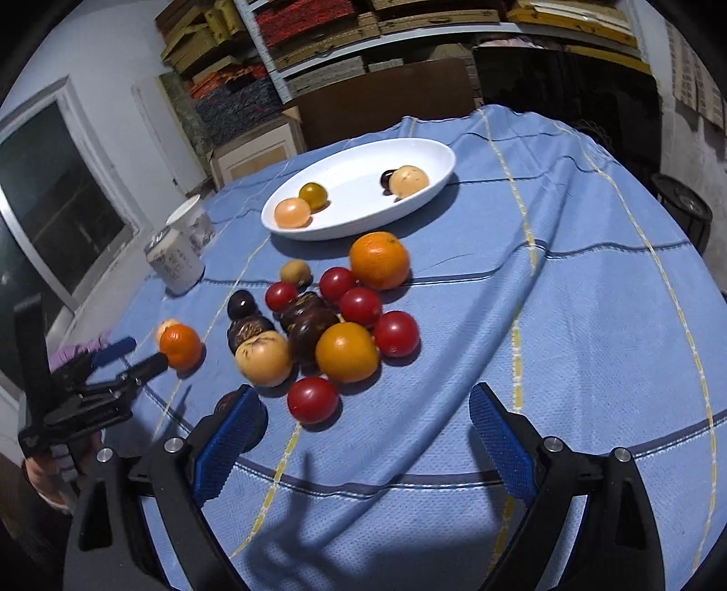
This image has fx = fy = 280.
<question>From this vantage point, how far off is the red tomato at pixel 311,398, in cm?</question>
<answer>The camera is 15.4 cm from the red tomato at pixel 311,398.</answer>
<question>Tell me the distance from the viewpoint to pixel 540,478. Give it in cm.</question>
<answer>About 5.6 cm from the camera.</answer>
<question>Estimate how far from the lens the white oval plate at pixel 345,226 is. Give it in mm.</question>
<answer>It's about 247 mm away.</answer>
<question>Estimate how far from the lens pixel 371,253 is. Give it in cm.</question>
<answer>Around 20.0 cm.</answer>
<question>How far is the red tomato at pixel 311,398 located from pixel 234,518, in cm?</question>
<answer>I'd say 10.6 cm.</answer>
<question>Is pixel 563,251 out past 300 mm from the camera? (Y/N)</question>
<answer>N</answer>
